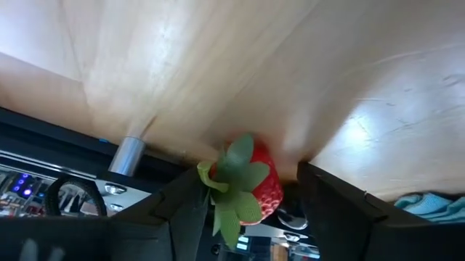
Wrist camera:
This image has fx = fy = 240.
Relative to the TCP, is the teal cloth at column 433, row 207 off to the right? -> yes
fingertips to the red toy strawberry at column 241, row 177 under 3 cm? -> yes
